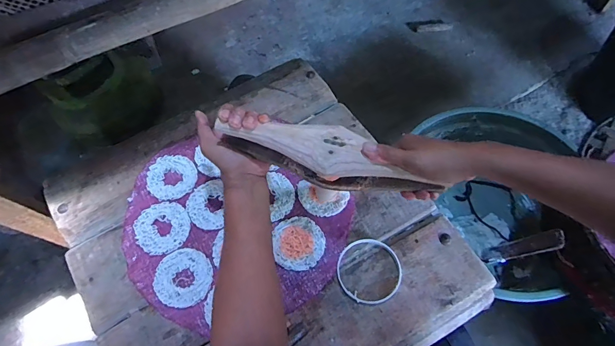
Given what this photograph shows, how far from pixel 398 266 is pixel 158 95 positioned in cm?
75.5

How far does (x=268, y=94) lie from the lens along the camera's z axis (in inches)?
26.18

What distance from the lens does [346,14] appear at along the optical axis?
121.1 centimetres

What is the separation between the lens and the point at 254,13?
48.45 inches

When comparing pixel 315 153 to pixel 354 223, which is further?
pixel 354 223

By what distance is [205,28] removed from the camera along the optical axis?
1.192m

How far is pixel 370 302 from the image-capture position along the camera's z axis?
1.633 ft

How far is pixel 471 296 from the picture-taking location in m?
0.497

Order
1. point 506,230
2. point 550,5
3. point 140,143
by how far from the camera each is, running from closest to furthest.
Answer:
point 140,143
point 506,230
point 550,5

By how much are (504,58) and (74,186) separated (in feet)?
3.794

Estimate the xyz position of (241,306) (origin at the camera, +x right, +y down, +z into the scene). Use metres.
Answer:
(-0.070, 0.142, 0.383)

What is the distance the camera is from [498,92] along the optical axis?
40.86 inches

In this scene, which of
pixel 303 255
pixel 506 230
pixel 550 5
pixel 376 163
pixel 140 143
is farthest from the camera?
pixel 550 5

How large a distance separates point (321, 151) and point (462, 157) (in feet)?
0.518

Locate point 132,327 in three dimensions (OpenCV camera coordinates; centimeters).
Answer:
(-24.0, 21.3, 49.5)

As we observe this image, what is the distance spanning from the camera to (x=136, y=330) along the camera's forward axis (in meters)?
0.492

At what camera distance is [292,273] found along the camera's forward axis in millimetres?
516

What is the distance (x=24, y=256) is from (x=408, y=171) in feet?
3.125

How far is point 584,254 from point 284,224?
469 millimetres

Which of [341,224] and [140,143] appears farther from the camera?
[140,143]

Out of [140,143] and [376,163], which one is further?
[140,143]

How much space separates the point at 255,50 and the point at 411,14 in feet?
1.741

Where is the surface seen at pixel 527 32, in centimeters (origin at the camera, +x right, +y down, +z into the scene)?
(69.2, -44.4, 113.4)
